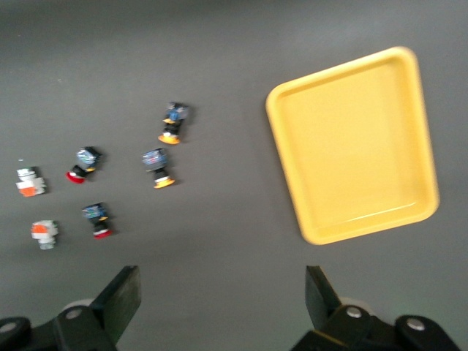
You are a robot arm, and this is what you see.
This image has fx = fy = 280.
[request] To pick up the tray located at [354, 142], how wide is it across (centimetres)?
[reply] 27.7 cm
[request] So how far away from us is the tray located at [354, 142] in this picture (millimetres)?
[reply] 554 mm
